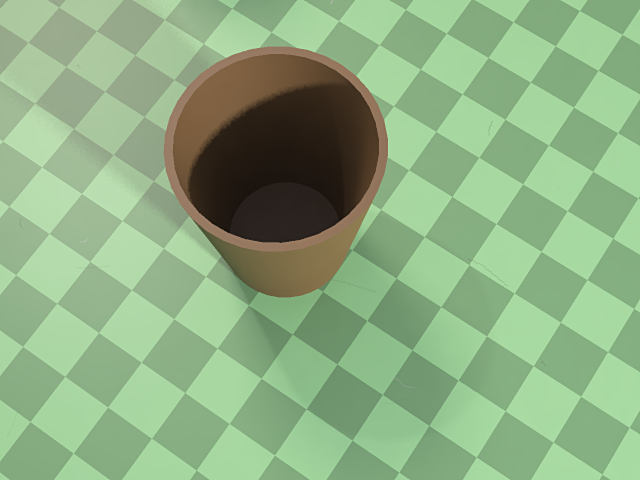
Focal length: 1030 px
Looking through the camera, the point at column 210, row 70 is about 35.2 centimetres away.
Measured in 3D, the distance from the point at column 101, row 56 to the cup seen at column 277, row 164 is 10.2 centimetres.
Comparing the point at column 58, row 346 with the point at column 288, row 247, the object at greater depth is the point at column 58, row 346.
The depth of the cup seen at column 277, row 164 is 42.1 centimetres.
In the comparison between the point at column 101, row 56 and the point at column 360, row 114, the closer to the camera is the point at column 360, row 114.
